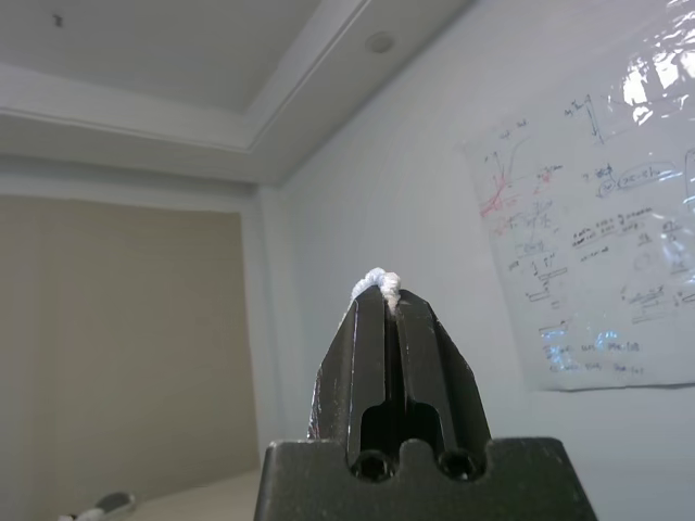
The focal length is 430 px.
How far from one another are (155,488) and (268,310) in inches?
40.33

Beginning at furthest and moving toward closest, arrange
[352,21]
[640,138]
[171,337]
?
[171,337], [352,21], [640,138]

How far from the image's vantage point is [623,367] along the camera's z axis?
1164 millimetres

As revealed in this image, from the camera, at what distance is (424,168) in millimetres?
1729

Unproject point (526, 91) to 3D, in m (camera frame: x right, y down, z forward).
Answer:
(0.605, -0.551, 1.388)

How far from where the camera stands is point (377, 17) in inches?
61.81

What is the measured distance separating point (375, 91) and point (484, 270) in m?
0.990

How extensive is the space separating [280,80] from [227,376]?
149.9cm

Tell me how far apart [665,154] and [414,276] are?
92.7cm

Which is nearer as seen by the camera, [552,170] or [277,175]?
[552,170]

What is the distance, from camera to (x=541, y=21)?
135.5 centimetres

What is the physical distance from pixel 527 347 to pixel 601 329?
0.241 meters

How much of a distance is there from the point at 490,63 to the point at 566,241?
2.262ft

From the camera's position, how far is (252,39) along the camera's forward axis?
72.47 inches

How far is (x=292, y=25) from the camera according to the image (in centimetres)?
180.5

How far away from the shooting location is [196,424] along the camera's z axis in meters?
2.069

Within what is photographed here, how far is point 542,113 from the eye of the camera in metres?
1.344

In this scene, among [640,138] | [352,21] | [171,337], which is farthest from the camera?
[171,337]

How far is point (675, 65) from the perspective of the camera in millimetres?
1082

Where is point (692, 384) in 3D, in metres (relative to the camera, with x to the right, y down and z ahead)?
(0.870, 0.311, 1.047)

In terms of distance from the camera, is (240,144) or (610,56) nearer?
(610,56)

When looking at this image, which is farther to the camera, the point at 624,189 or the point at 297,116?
the point at 297,116

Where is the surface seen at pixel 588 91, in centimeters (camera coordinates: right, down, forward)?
(72.5, -49.4, 124.2)
